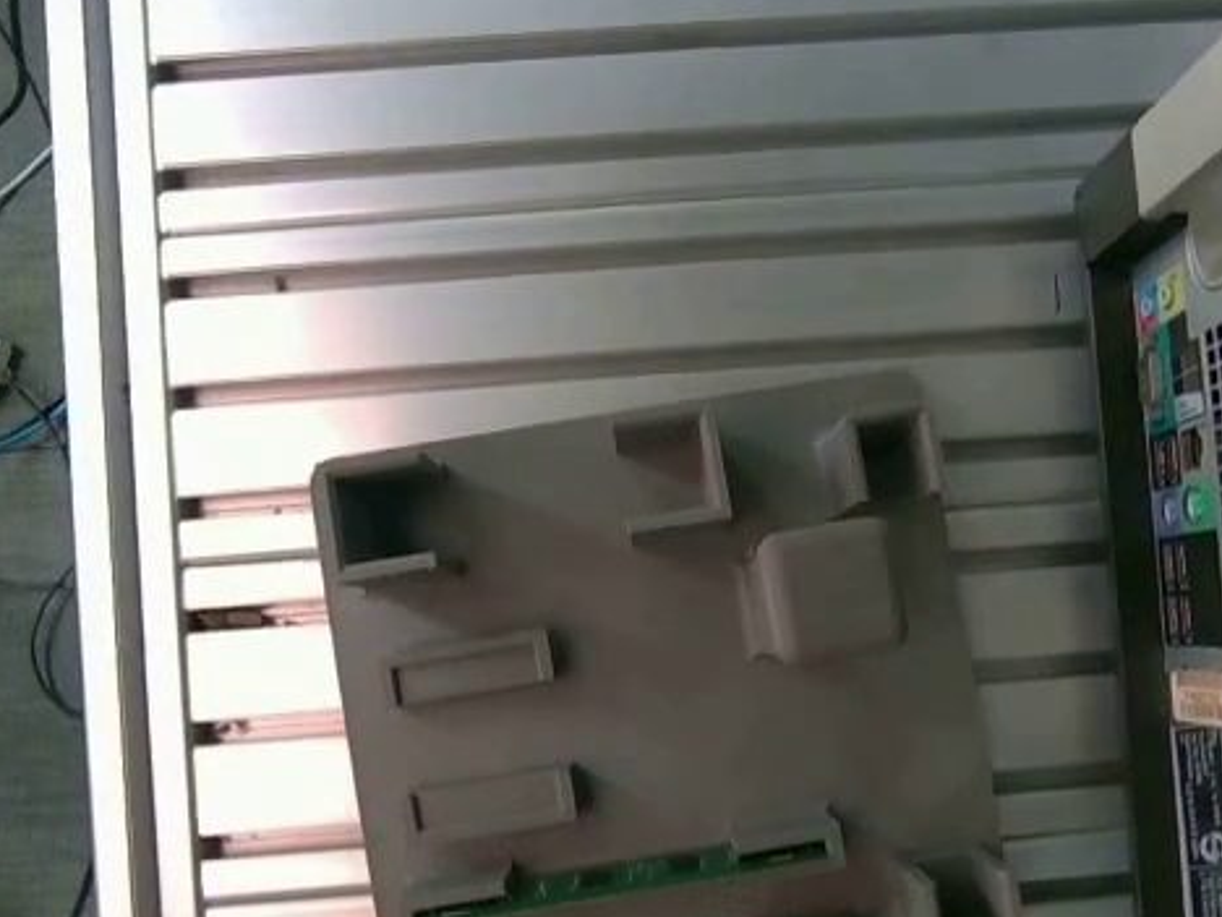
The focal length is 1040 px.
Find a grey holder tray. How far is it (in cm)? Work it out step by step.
Location: (654, 657)
Edge pixels: (354, 760), (968, 660)
Size in pixels = √((968 - 354)² + (760 - 660)²) = 622 px
Physical size ≈ 21.5 cm
Distance from the camera = focal length · physical size / size in pixels = 1040 · 21.5 / 622 = 35.9 cm
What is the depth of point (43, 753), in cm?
118.0
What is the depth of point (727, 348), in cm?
37.0
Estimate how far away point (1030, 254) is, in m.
0.374
